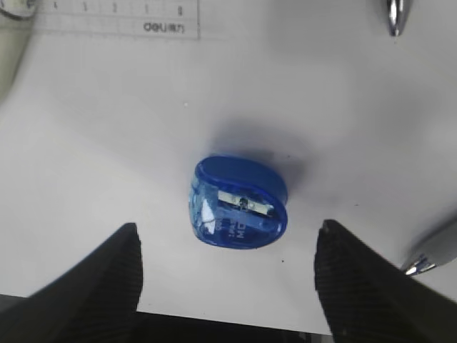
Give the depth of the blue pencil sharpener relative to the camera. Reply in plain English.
It's 13.4 centimetres away.
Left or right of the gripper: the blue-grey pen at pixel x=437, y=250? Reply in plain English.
I'd say right.
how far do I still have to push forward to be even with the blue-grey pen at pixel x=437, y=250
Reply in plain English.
I'd say 1.4 centimetres.
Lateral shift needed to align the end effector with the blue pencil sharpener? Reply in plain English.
Close to 0.5 centimetres to the right.
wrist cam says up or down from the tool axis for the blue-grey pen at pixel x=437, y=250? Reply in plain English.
Camera frame says down.
